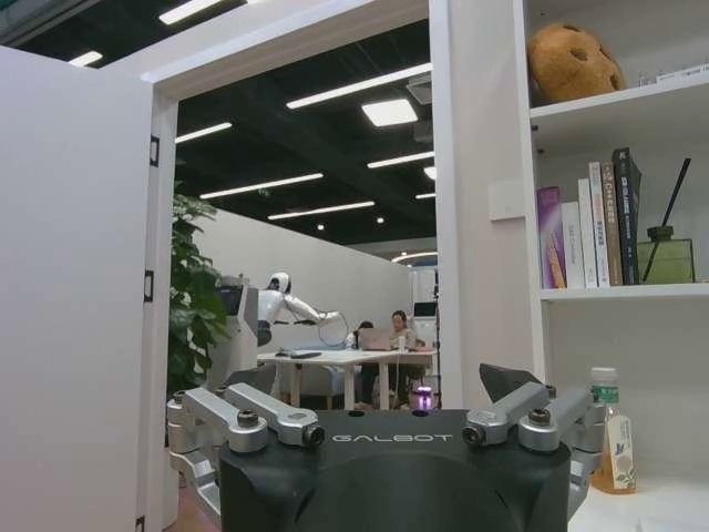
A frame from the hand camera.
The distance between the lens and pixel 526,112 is 0.83 m.
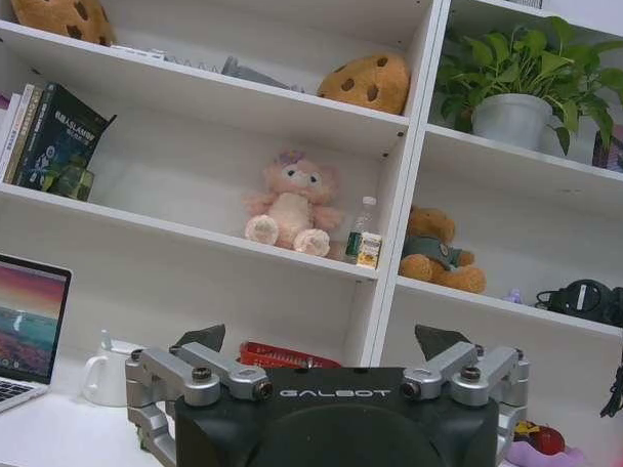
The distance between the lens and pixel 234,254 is 1.06 m.
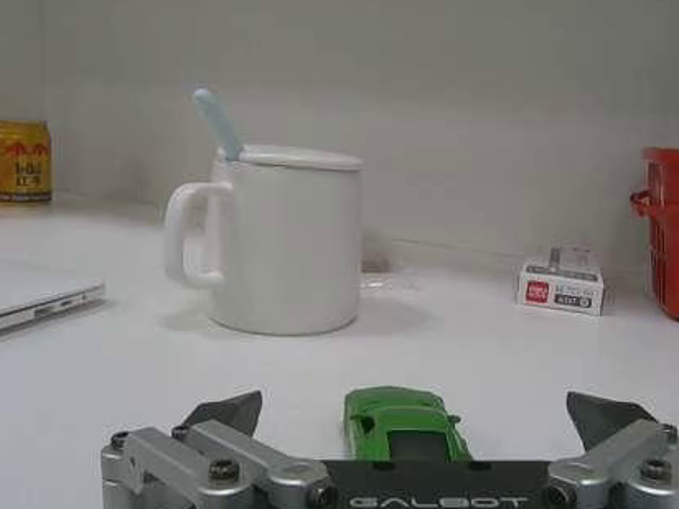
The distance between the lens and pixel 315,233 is 0.35 m.
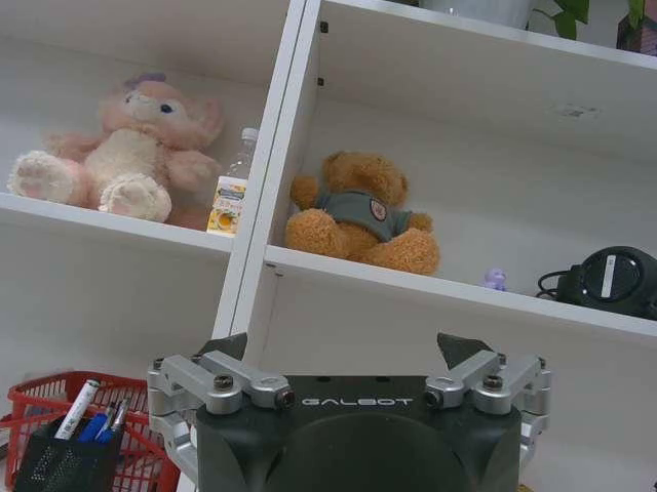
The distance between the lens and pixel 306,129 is 0.66 m.
